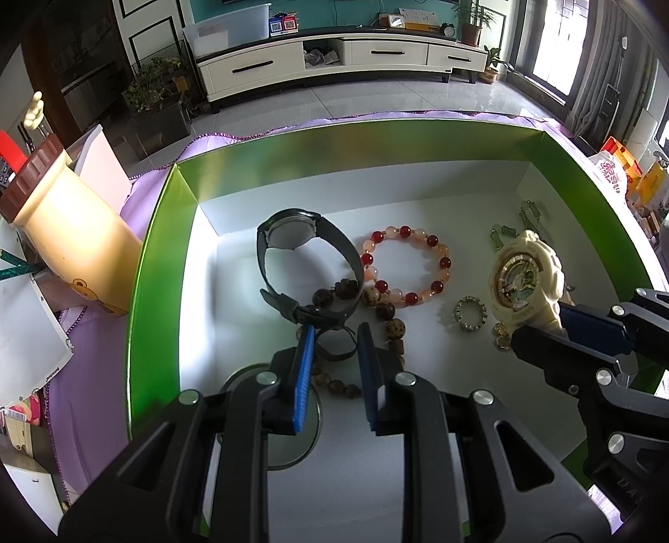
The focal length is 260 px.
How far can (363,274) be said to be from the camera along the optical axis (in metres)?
0.14

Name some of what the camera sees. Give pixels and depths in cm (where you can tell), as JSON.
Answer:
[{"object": "round mirror", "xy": [296, 447]}, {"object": "green box", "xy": [155, 258], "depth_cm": 9.5}, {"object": "black watch", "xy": [292, 233], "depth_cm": 15.5}, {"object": "brown bead bracelet", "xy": [386, 310]}, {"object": "cream bottle", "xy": [71, 233]}, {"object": "small gold ring", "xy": [470, 313]}]

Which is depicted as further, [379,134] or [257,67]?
[257,67]

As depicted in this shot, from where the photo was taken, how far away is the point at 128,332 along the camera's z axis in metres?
0.07

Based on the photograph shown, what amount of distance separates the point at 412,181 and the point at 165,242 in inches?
6.28

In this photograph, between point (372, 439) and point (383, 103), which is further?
point (383, 103)

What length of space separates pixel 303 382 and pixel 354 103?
1.44 m

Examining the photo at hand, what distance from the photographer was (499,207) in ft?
0.59

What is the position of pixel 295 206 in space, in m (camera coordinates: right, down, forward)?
(-0.026, -0.040, 0.170)

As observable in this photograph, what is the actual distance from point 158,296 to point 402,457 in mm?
141

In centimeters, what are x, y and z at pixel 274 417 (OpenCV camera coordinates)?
(-1.8, 4.6, 6.7)

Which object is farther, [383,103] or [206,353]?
[383,103]

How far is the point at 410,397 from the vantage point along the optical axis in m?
0.07

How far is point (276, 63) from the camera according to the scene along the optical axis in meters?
1.11

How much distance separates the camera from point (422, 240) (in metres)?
0.17

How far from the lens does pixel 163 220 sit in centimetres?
10.5

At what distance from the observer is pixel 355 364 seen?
130 millimetres

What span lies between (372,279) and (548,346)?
105 millimetres
